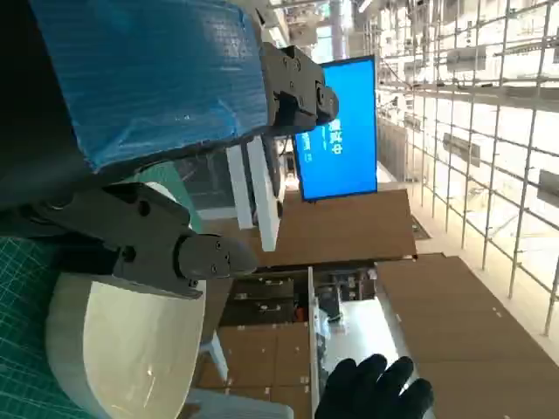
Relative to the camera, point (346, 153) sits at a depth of 1351 millimeters.
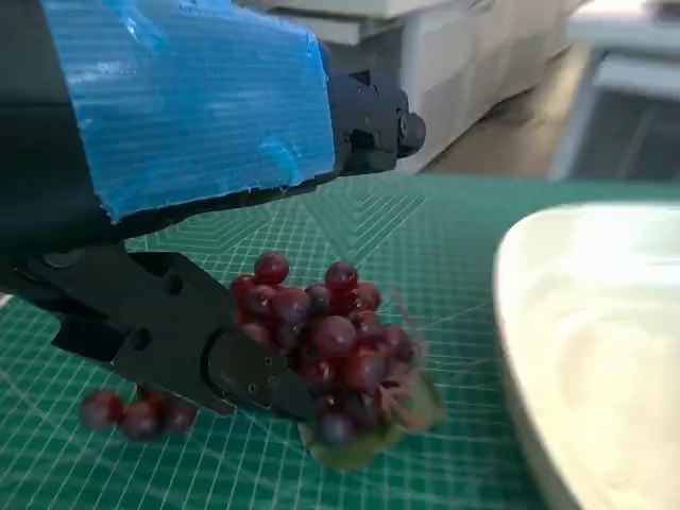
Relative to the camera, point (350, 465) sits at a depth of 188 millimeters.
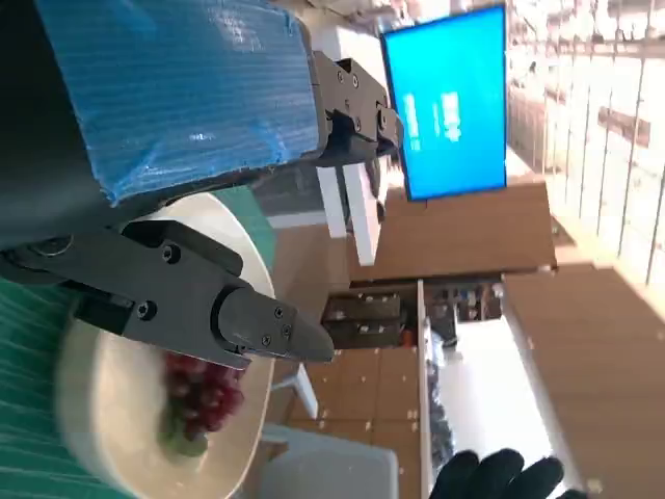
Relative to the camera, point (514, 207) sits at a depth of 2883 millimeters.
